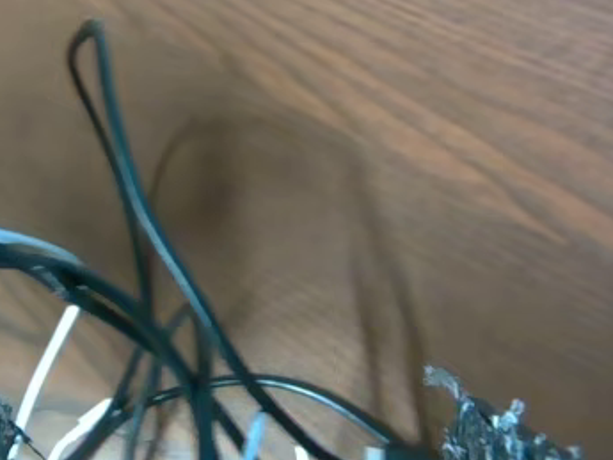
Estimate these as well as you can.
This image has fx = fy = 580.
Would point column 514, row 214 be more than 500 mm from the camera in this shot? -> No
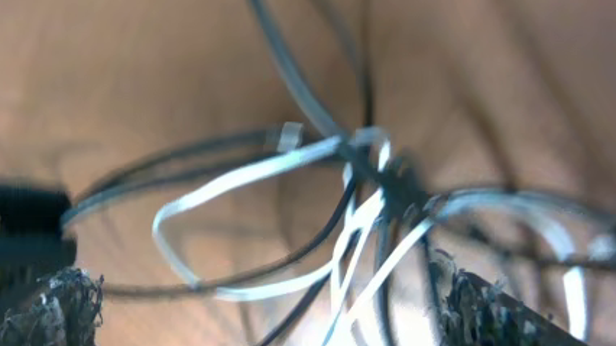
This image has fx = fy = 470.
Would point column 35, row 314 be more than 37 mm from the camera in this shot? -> Yes
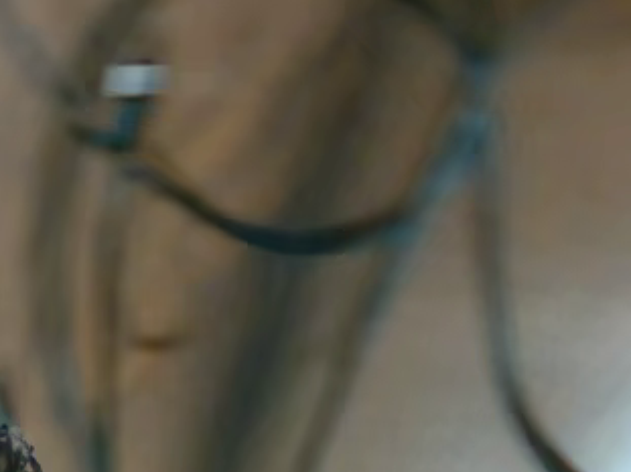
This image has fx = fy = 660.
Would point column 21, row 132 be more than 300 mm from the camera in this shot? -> No
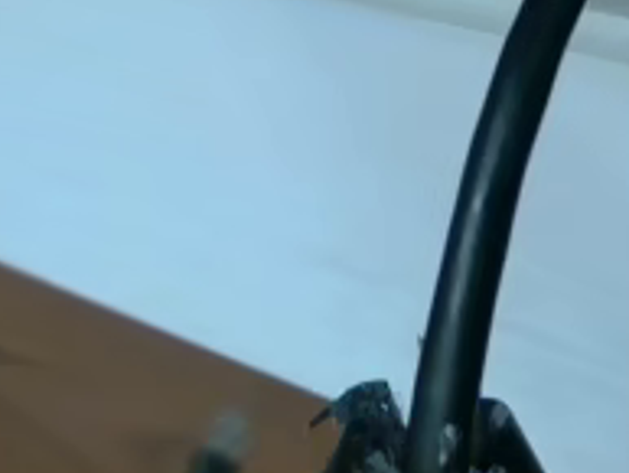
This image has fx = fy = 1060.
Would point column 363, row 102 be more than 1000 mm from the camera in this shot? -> No
